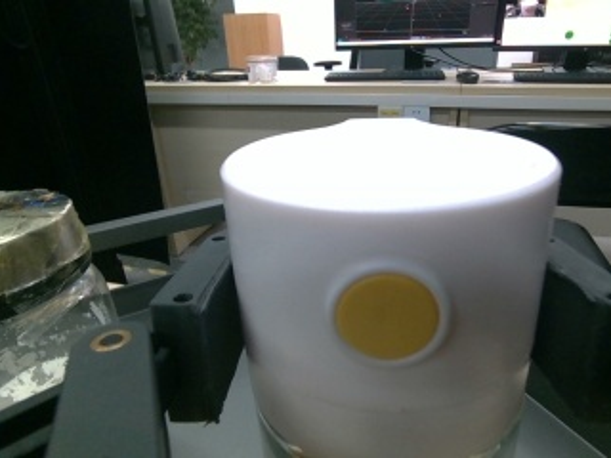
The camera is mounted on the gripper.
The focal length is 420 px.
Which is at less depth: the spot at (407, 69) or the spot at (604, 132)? spot at (604, 132)
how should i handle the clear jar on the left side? grip it gently around the sides and keep it upright, since it looks like it could be glass.
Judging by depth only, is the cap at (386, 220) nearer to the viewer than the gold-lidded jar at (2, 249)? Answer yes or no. yes
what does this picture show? a white rounded object with a yellow circle sits between dark gripper jaws, with a clear jar on the left and a desk with monitors behind.
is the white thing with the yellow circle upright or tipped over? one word upright
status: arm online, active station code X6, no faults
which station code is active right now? the active station code is X6.
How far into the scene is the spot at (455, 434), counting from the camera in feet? 0.2
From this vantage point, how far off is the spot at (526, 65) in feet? 4.9
